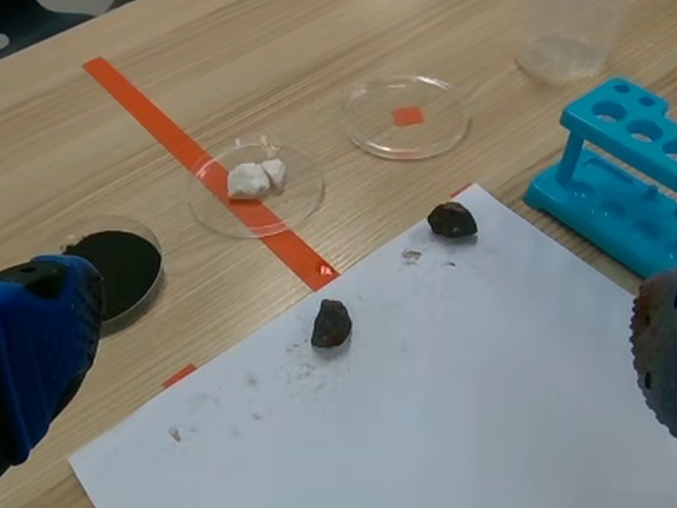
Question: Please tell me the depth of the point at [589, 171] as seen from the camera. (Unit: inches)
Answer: Its depth is about 16.8 in.

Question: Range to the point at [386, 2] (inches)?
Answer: 23.7 in from the camera.

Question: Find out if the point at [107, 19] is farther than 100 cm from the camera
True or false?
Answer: False

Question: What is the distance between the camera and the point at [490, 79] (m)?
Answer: Its depth is about 0.522 m.

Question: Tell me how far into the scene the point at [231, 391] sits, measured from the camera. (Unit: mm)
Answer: The camera is 347 mm from the point at [231, 391].

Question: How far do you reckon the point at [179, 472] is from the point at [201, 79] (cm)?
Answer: It comes to 33.3 cm.

